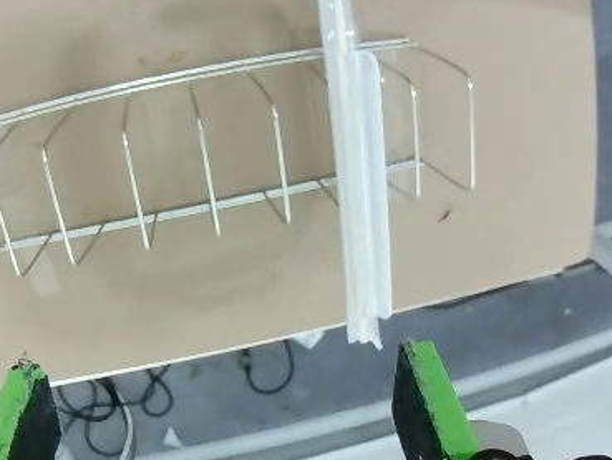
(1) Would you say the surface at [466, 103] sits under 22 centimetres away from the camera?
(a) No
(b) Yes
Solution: (a) No
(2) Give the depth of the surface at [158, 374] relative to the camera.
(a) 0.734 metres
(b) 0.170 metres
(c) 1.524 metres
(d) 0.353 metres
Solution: (c) 1.524 metres
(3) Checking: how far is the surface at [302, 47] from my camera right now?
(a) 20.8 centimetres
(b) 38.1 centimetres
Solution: (b) 38.1 centimetres
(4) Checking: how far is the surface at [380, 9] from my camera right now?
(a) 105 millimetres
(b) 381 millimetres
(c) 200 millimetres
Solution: (b) 381 millimetres
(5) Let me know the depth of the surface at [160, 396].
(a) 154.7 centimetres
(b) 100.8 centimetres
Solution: (a) 154.7 centimetres
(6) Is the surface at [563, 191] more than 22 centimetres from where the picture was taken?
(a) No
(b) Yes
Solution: (b) Yes
